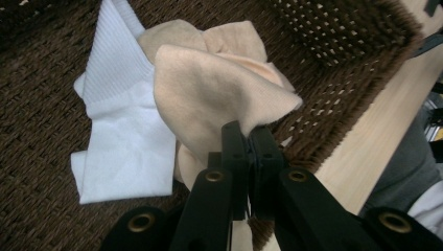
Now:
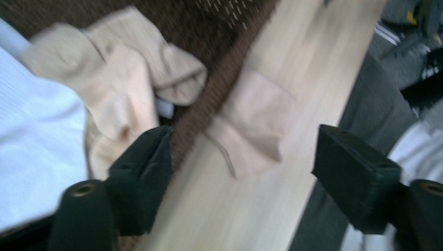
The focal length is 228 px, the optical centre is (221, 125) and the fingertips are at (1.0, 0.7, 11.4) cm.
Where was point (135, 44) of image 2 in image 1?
[242, 54]
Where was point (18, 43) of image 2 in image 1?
[137, 27]
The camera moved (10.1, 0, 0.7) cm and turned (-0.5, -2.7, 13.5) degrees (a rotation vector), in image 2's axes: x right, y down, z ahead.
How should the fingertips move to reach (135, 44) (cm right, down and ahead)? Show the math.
In image 1: (242, 54)
Lens distortion: small
With the camera's turn undone = (242, 54) rotated by (0.5, 2.7, -13.5) degrees = (235, 47)
Disparity in x = 235 - 135 = 100 px
Pixels from centre = 235 - 221 = 14 px
Depth = (focal length * move right - pixels from centre * move ahead) / disparity = (228 * 10.1 - 14 * 0.7) / 100 = (2302.8 - 9.8) / 100 = 2293 / 100 = 22.9 cm
Right of the camera: about -8.8 cm
Down from the camera: about -8.2 cm
Offset = (right, down, depth) - fingertips = (-8.8, -8.2, 22.9) - (1.0, 0.7, 11.4) = (-9.8, -8.9, 11.5) cm
If I closed now, would that point be between the fingertips? no
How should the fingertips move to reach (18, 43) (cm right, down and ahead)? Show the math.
In image 1: (137, 27)
Lens distortion: small
With the camera's turn undone = (137, 27) rotated by (0.5, 2.7, -13.5) degrees = (128, 47)
Disparity in x = 128 - 18 = 110 px
Pixels from centre = 128 - 221 = -93 px
Depth = (focal length * move right - pixels from centre * move ahead) / disparity = (228 * 10.1 - (-93) * 0.7) / 110 = (2302.8 - (-65.1)) / 110 = 2367.9 / 110 = 21.5 cm
Right of the camera: about -19.4 cm
Down from the camera: about -7.9 cm
Offset = (right, down, depth) - fingertips = (-19.4, -7.9, 21.5) - (1.0, 0.7, 11.4) = (-20.4, -8.6, 10.1) cm
If I closed now, would that point be between the fingertips? no
